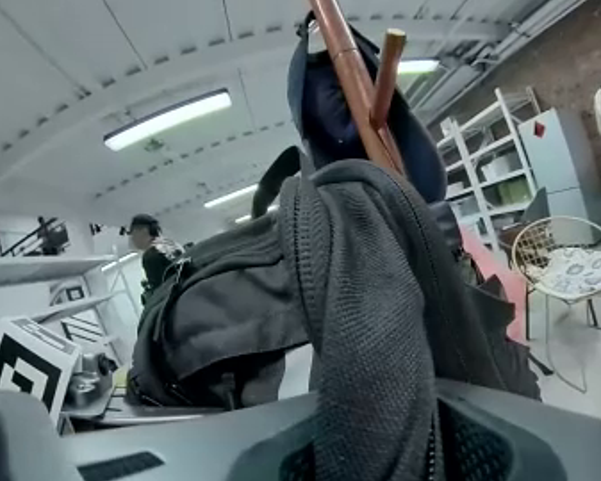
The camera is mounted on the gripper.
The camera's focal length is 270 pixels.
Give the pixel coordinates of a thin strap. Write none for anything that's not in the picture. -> column 362, row 332
